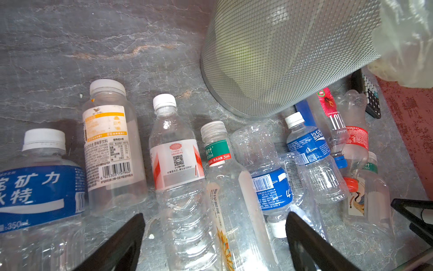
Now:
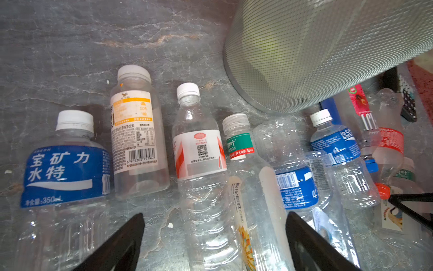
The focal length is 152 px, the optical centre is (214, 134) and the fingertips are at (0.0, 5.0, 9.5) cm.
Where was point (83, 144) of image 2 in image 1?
[53, 163]
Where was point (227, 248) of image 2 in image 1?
[205, 254]
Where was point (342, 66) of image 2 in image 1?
[308, 73]
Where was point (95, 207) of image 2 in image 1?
[68, 226]
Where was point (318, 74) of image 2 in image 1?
[287, 80]
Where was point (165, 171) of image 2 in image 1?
[143, 183]
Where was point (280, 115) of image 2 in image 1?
[257, 119]
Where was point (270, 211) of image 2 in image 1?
[250, 214]
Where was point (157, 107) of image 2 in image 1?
[132, 120]
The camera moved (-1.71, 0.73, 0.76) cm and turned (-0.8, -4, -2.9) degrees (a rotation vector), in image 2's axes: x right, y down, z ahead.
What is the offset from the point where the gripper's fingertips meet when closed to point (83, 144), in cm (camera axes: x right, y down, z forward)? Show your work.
Match in image 1: (53, 163)
Lens distortion: small
Corrected for the turn = (53, 163) rotated by (0.8, 4, 2.9) degrees = (73, 152)
Disparity in x = 73 - 83 = -10 px
Pixels from centre = 73 - 214 = -141 px
Depth = (focal length * move right - pixels from centre * move ahead) / disparity = (152 * (-1.71) - (-141) * 0.76) / (-10) = (-259.92 - (-107.16)) / (-10) = -152.76 / (-10) = 15.3 cm
Right of the camera ~ -13.3 cm
Down from the camera ~ 0.9 cm
Offset = (right, down, depth) - fingertips = (-13.3, 0.9, 15.3) - (0.0, 5.0, 9.5) = (-13.3, -4.1, 5.8) cm
Would closing now pinch that exact spot? no
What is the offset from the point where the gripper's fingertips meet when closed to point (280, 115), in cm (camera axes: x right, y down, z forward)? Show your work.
Match in image 1: (257, 119)
Lens distortion: small
Corrected for the turn = (257, 119) rotated by (0.8, 4, 2.9) degrees = (270, 119)
Disparity in x = 270 - 280 = -10 px
Pixels from centre = 270 - 214 = 56 px
Depth = (focal length * move right - pixels from centre * move ahead) / disparity = (152 * (-1.71) - 56 * 0.76) / (-10) = (-259.92 - 42.56) / (-10) = -302.48 / (-10) = 30.2 cm
Right of the camera ~ 13.2 cm
Down from the camera ~ -3.6 cm
Offset = (right, down, depth) - fingertips = (13.2, -3.6, 30.2) - (0.0, 5.0, 9.5) = (13.2, -8.6, 20.7) cm
Would closing now pinch that exact spot? no
